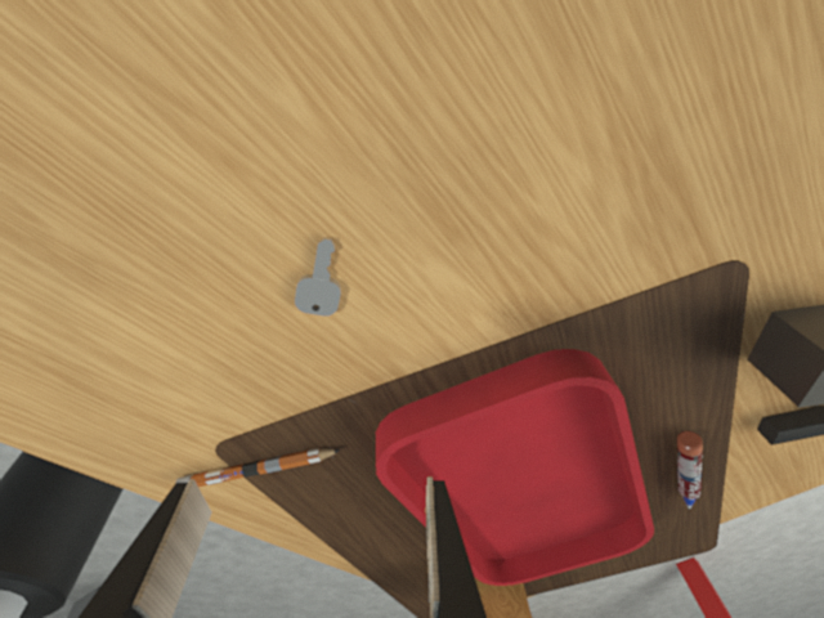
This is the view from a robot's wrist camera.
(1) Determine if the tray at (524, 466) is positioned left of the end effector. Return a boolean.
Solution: false
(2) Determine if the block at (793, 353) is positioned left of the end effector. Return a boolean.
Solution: false
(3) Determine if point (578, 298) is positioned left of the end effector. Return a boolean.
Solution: false
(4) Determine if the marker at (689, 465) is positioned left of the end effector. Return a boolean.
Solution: false
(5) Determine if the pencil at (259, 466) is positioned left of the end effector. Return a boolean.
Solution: true
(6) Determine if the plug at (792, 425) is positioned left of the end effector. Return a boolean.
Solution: false
